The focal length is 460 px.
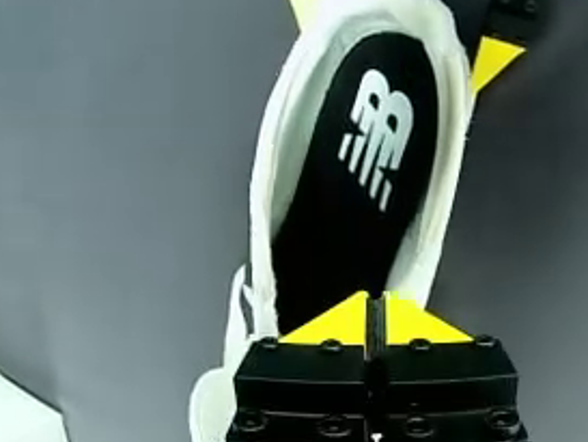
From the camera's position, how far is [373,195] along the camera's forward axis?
210 mm

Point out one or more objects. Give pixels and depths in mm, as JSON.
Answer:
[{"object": "insole", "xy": [378, 132], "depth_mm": 199}]

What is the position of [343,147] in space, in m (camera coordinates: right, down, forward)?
(0.023, -0.034, 0.209)

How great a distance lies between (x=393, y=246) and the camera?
0.702 ft

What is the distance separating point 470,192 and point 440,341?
0.162 meters

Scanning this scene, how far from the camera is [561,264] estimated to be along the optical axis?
9.13 inches

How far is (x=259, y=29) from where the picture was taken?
0.806 feet

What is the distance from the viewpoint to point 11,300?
14.23 inches

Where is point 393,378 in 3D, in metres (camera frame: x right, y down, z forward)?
(0.017, 0.030, 0.081)

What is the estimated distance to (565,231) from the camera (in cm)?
22.7

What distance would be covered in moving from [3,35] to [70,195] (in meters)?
0.149

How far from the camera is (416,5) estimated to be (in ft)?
0.434

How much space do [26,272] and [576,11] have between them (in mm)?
446

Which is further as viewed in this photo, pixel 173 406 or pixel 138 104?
pixel 173 406

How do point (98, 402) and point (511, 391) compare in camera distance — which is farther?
point (98, 402)

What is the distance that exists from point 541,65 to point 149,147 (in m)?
0.241

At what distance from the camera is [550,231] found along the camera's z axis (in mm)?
229
